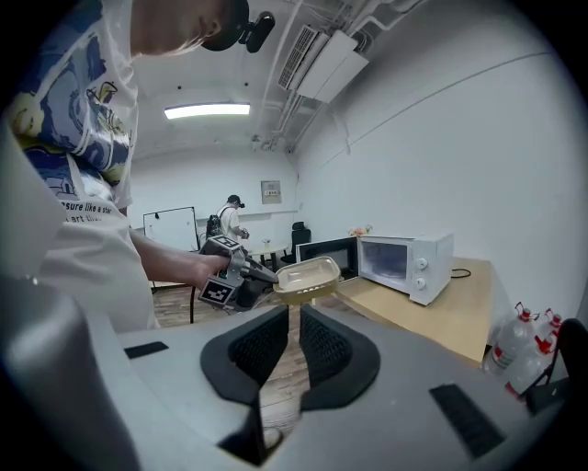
Query: Could you check which is nearer to the camera, pixel x=252, y=298 or pixel x=209, y=117?
Result: Pixel x=252, y=298 is closest.
Query: Can you tell me whether pixel x=254, y=286 or pixel x=252, y=156 is closer to the camera?
Result: That's pixel x=254, y=286.
Query: What's the distance to pixel x=365, y=156 from the camera position, in meters? No need to be exact.
Result: It's 1.5 meters away.
Query: Any idea how far pixel x=365, y=156 is from pixel x=209, y=117, in meters? No need to be exact.
Result: Around 2.5 meters.
Query: In this picture, how far from the camera is pixel x=282, y=256, in meters? No need to be exact.
Result: Maybe 3.1 meters.
Query: Looking at this photo, what's the depth of pixel x=228, y=115, in meters? No need to be exact.
Result: 1.8 meters.
